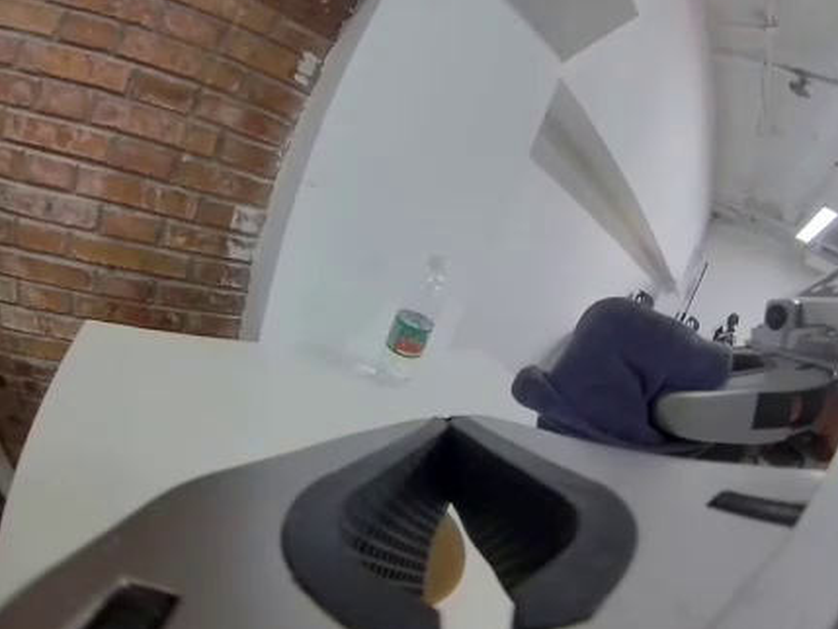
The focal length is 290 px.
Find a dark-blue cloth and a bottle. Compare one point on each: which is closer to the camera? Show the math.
Dark-blue cloth: at (626, 356), depth: about 12.5 cm
Bottle: at (413, 325), depth: about 43.1 cm
Compare the depths: 12.5 < 43.1
Closer: dark-blue cloth
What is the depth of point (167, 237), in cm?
40.9
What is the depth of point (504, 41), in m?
0.45
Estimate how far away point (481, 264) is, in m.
0.64
